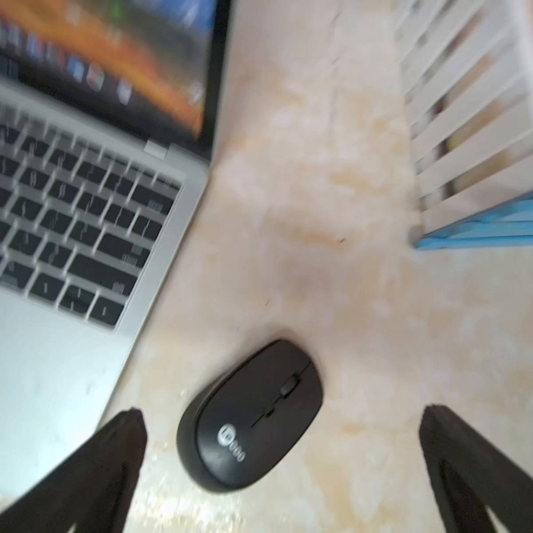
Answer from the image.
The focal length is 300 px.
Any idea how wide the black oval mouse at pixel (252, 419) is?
Looks like 60 millimeters.
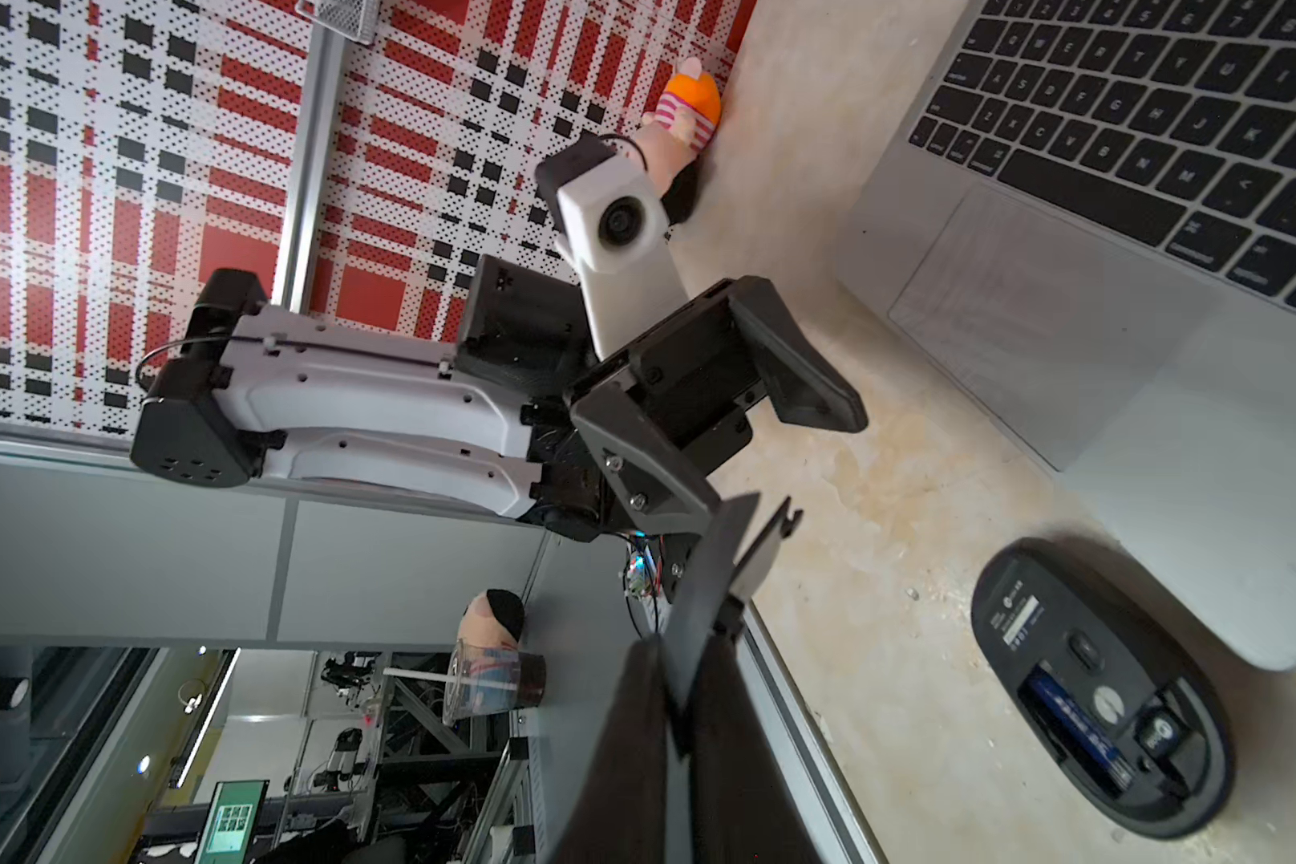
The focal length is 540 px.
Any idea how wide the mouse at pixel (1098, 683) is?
Looks like 57 millimeters.
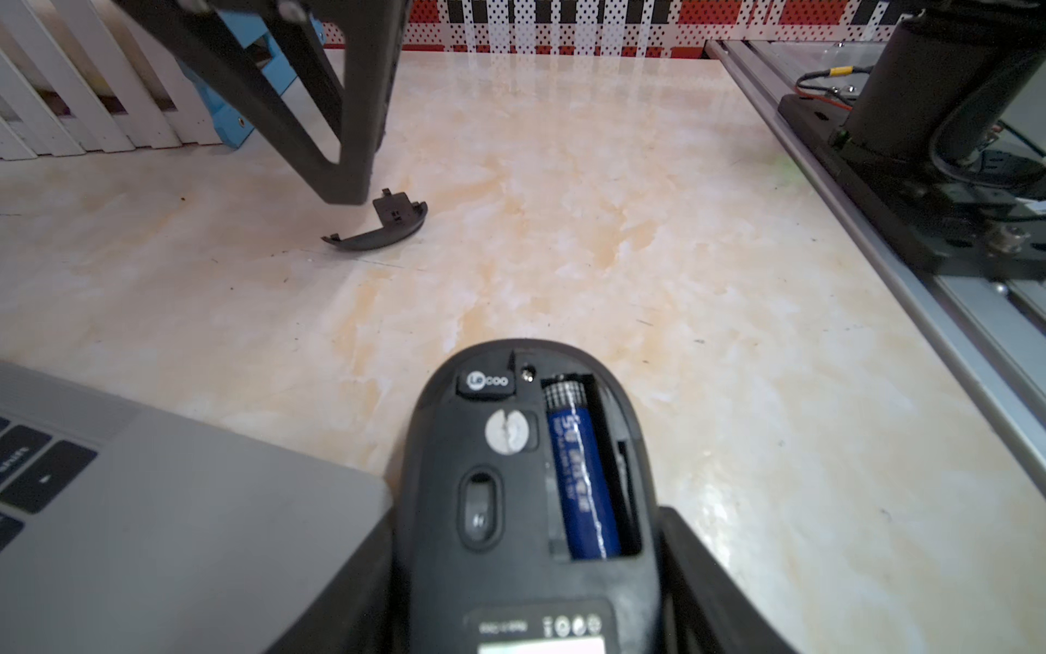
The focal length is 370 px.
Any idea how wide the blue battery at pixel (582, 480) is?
Looks like 10 millimeters.
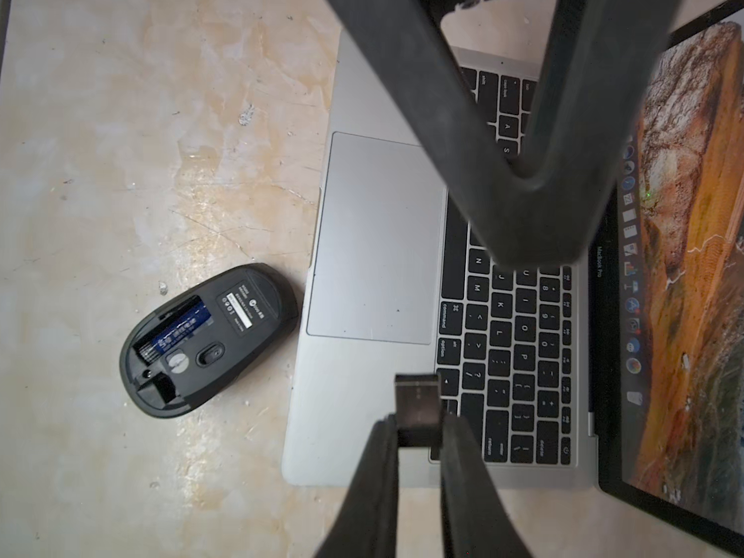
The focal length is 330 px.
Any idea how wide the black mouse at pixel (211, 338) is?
Looks like 57 millimeters.
